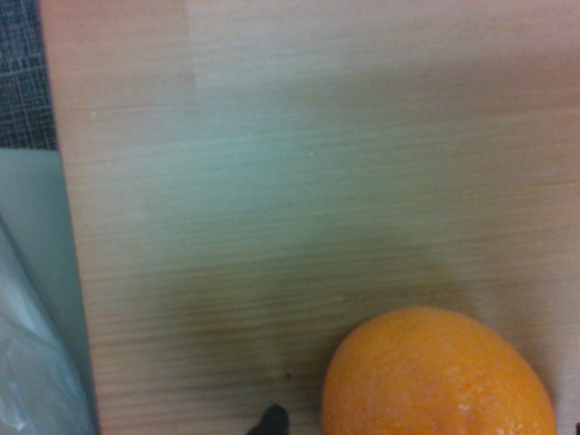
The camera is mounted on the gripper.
Relative to the camera, is the spot at x=370, y=394 farther off than the spot at x=565, y=50? True or false?
Answer:
False.
Can you tell how far the spot at x=533, y=82 is from the camera, in millimetres? Leave out the unit.
Answer:
128
Looking at this photo, what's the depth of the spot at x=532, y=127, in millimetres? Leave out the unit.
Answer:
129
Estimate how far the spot at x=370, y=394 lies from the spot at x=320, y=336 in the physical scene. Answer in millimetres. Leave out the unit.
Answer:
32
